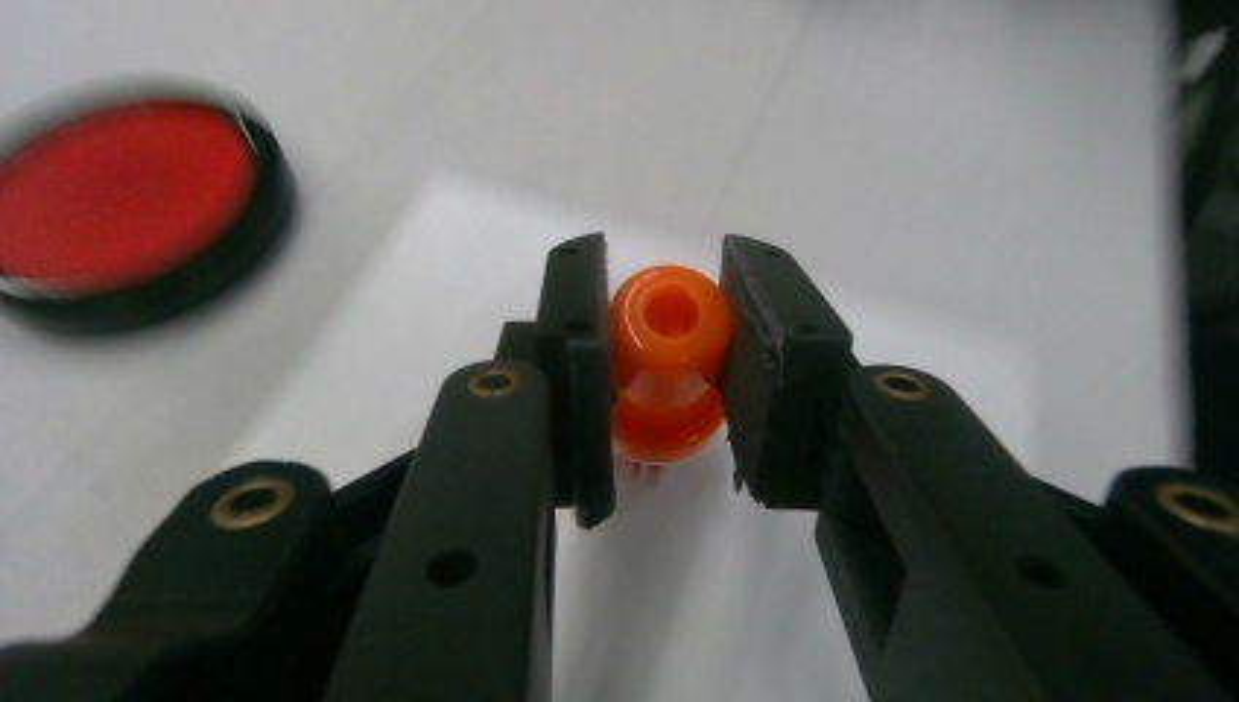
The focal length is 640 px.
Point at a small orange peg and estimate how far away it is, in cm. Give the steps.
Position in the image: (667, 305)
Opposite edges: (672, 267), (672, 460)
Apparent size = 460 - 267 = 193 px
True size ≈ 3.3 cm
Depth = focal length · true size / apparent size = 640 · 3.3 / 193 = 10.9 cm
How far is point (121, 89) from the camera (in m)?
0.175
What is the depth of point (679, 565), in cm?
11.4
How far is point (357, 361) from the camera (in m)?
0.133
